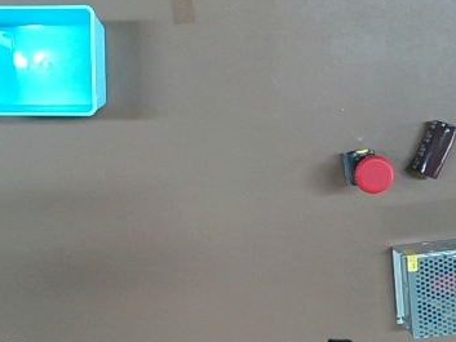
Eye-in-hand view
Planning a pinch grasp on the red button located at x=373, y=171: how wide is it? Give it in centimetres.
=> 3.8 cm.
